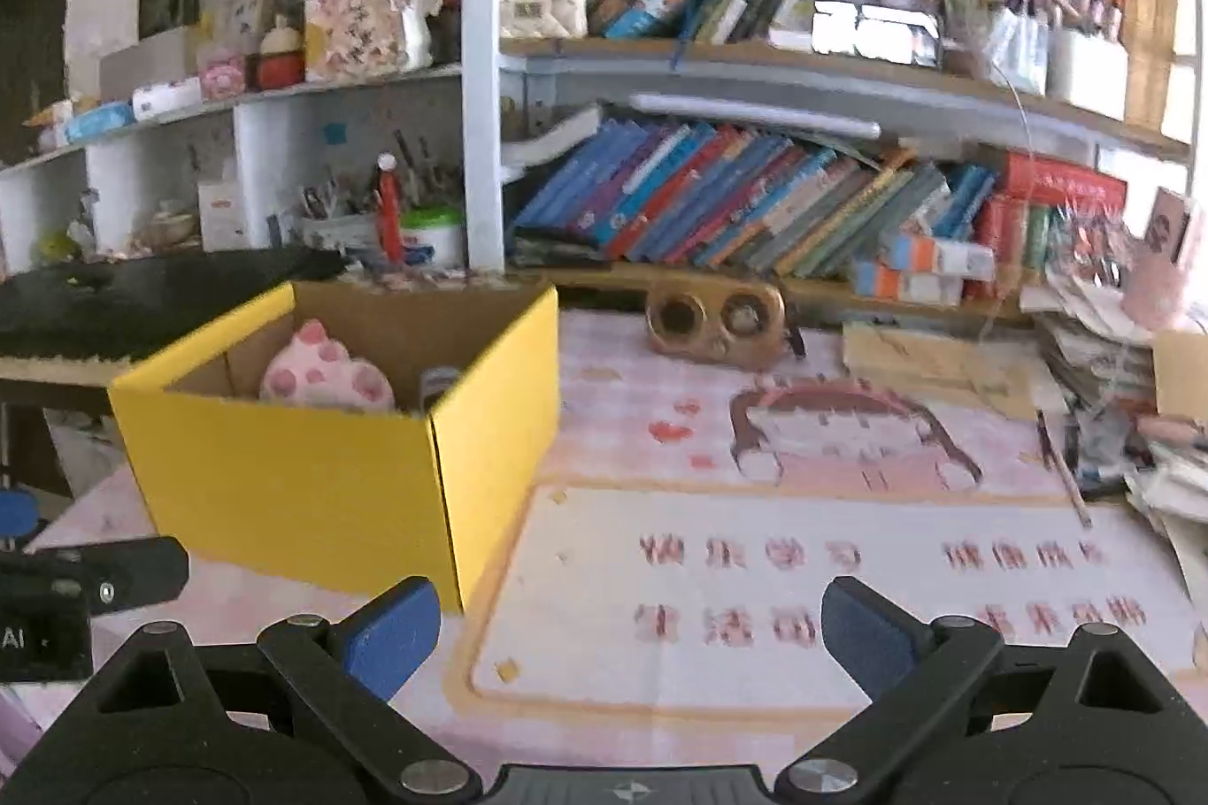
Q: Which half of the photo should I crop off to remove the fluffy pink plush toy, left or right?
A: Left.
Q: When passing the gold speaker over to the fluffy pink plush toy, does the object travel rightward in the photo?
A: No.
